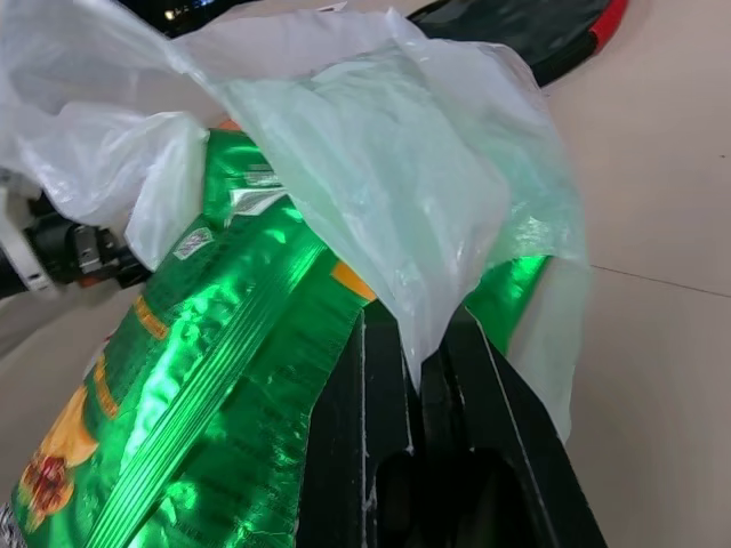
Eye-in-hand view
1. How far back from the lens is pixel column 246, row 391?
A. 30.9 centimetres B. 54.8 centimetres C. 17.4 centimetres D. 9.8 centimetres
D
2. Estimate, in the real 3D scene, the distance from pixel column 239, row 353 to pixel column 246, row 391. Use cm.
0.8 centimetres.
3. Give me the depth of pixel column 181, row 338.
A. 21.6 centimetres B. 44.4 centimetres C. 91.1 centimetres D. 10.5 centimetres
D
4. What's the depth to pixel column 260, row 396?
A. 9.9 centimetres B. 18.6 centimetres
A
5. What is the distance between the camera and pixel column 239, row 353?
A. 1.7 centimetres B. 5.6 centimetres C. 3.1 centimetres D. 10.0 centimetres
D
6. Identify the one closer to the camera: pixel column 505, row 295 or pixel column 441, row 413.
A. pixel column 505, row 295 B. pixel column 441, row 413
B
